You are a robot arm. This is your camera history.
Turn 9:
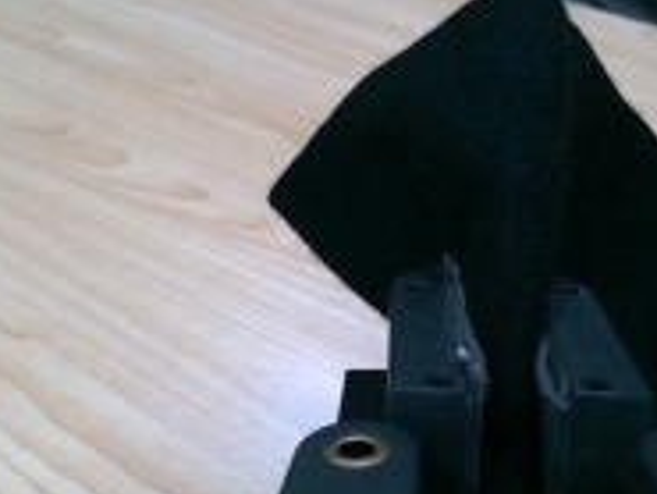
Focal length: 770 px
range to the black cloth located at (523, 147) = 0.094 m.
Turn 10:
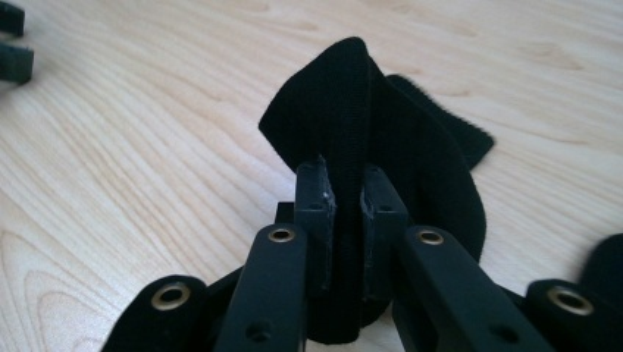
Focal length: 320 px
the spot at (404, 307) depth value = 0.071 m.
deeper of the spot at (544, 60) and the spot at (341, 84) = The spot at (544, 60).
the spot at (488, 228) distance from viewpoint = 0.145 m.
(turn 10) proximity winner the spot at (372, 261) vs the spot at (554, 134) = The spot at (372, 261).
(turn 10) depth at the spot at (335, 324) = 0.089 m.
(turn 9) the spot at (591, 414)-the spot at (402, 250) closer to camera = The spot at (591, 414).
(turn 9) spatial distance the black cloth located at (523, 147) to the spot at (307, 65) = 0.332 m.
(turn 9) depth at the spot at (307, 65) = 0.414 m.
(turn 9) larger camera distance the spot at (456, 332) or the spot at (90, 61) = The spot at (90, 61).
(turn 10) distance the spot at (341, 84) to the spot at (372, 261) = 0.053 m.
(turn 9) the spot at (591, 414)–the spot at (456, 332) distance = 0.021 m.
